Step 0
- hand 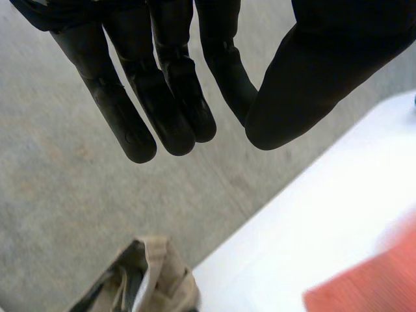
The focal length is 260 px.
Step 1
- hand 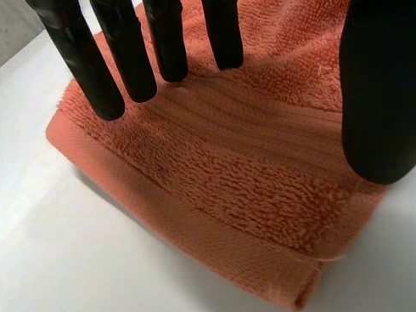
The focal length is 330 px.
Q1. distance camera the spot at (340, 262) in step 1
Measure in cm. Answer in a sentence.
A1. From the lens, the spot at (340, 262) in step 1 is about 10.0 centimetres away.

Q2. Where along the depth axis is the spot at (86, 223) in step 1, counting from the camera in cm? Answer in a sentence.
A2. The estimated depth of the spot at (86, 223) in step 1 from the camera is 16.8 centimetres.

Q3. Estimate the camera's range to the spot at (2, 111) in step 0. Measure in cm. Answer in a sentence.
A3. The distance between the lens and the spot at (2, 111) in step 0 is 56.4 centimetres.

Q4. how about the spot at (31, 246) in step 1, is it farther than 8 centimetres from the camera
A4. yes

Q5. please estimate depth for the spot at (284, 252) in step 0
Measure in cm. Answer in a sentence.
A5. Seen from the camera, the spot at (284, 252) in step 0 lies at a depth of 49.1 centimetres.

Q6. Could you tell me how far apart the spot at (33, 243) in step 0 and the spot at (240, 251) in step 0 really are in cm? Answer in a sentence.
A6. Measured point to point, the spot at (33, 243) in step 0 and the spot at (240, 251) in step 0 are 47.1 centimetres apart.

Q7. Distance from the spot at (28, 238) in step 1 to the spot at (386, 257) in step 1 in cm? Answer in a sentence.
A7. Measured point to point, the spot at (386, 257) in step 1 and the spot at (28, 238) in step 1 are 17.4 centimetres apart.

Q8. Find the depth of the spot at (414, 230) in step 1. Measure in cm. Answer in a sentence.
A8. From where the picture was taken, the spot at (414, 230) in step 1 is about 9.6 centimetres away.

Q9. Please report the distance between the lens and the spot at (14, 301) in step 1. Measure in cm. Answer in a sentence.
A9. Judging by eye, the spot at (14, 301) in step 1 is 15.6 centimetres from the camera.

